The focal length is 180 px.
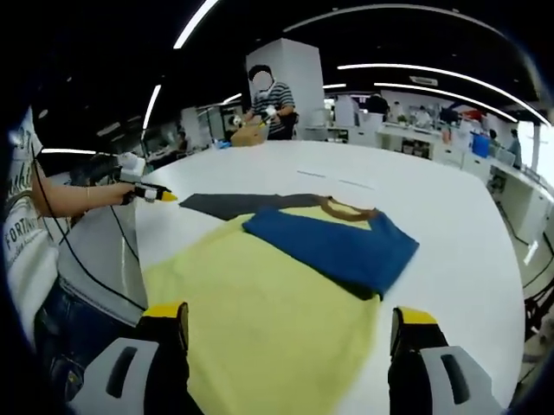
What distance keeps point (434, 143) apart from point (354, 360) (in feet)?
7.734

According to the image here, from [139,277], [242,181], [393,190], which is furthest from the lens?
[242,181]

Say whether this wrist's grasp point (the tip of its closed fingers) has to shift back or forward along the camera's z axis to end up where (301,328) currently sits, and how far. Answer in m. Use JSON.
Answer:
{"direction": "forward", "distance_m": 0.057}

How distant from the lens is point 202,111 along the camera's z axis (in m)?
4.298

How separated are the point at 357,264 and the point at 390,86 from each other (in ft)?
22.876

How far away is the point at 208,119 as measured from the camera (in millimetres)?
4502

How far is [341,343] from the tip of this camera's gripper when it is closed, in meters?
0.096

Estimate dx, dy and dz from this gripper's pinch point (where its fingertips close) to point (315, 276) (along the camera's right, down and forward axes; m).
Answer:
(0.029, 0.020, 0.123)

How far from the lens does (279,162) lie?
803mm

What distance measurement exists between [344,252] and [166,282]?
30.3cm

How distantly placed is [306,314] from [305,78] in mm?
3495

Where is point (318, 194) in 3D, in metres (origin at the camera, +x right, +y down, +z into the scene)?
(0.085, -0.076, 0.474)

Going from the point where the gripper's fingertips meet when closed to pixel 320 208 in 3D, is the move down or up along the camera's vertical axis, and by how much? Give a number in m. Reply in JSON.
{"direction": "up", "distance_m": 0.086}

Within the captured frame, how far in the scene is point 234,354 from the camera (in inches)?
6.36

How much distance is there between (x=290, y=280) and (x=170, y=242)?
0.975 feet

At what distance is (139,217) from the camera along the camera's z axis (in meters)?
0.517

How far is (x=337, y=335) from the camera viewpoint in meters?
0.172

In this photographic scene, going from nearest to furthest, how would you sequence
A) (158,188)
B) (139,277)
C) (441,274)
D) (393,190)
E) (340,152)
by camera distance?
(441,274), (139,277), (158,188), (393,190), (340,152)

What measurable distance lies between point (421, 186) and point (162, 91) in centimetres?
581.7

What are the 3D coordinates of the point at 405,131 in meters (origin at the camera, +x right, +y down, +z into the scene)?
(1.747, -1.343, 2.048)

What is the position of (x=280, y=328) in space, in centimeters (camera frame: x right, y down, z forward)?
(-0.7, 12.2, 18.9)

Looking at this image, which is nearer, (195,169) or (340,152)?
(340,152)

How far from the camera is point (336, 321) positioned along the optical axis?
0.187 m

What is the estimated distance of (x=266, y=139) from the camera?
5.170ft

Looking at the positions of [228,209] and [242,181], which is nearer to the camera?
[228,209]

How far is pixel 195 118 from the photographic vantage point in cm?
426.7

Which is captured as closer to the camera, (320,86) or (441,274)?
(441,274)
